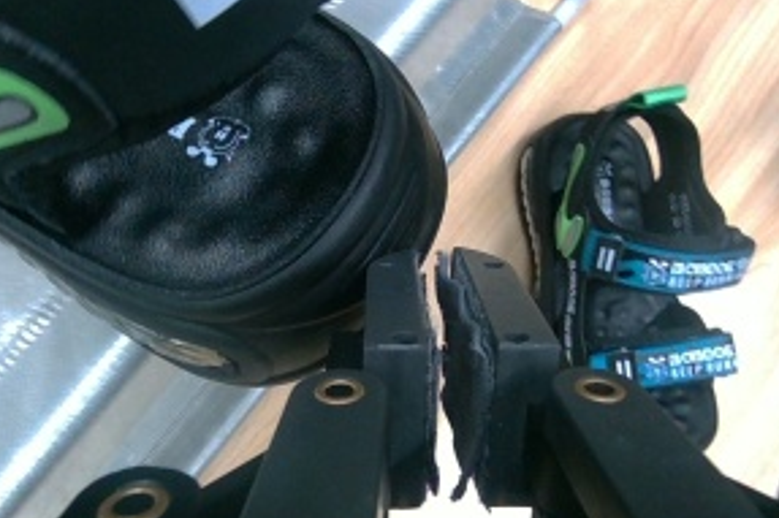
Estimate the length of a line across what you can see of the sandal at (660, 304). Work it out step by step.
Real size ≈ 17.2 cm
Edges: (574, 115), (716, 426)
Apparent size = √((716 − 574)² + (426 − 115)²) = 342 px
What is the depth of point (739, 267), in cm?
25.2
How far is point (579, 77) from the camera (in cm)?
35.2
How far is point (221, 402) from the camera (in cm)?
30.8
